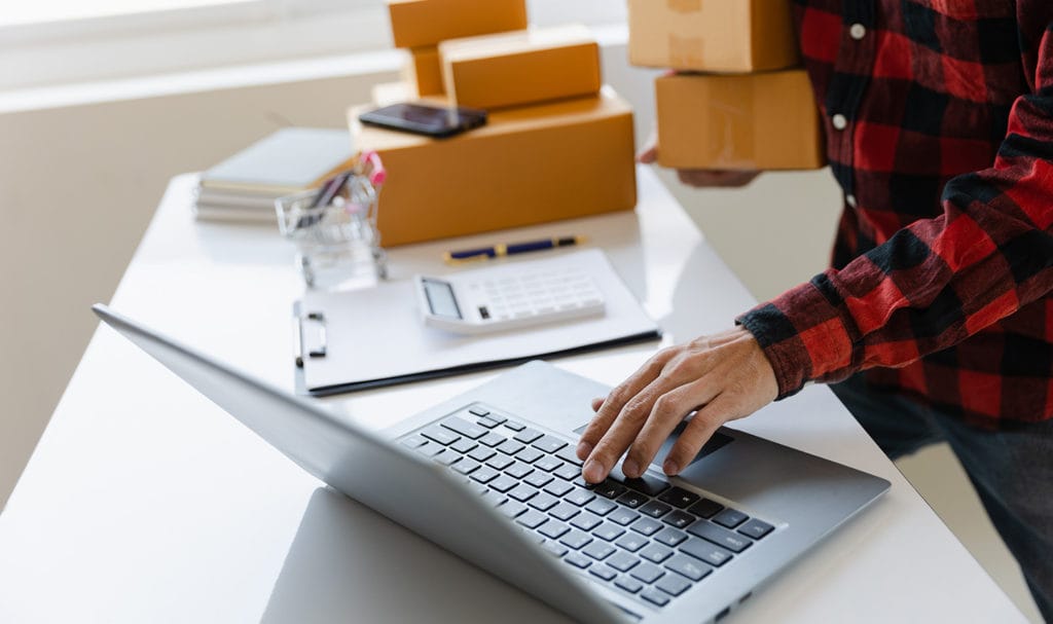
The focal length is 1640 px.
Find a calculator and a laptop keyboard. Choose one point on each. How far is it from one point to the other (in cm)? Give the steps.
Calculator: pixel (507, 299), depth: about 143.4 cm
Laptop keyboard: pixel (583, 514), depth: about 111.6 cm
Difference across the image: about 15.9 cm
Depth difference = 143.4 - 111.6 = 31.8 cm
Distance = sqrt(difference across the image^2 + depth difference^2) = sqrt(15.9^2 + 31.8^2) = 35.6 cm
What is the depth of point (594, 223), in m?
1.637
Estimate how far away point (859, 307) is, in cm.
121.4
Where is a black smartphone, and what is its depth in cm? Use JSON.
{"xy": [426, 119], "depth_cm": 164.4}
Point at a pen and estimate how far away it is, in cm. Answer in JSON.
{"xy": [511, 249], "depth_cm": 156.1}
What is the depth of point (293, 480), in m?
1.208
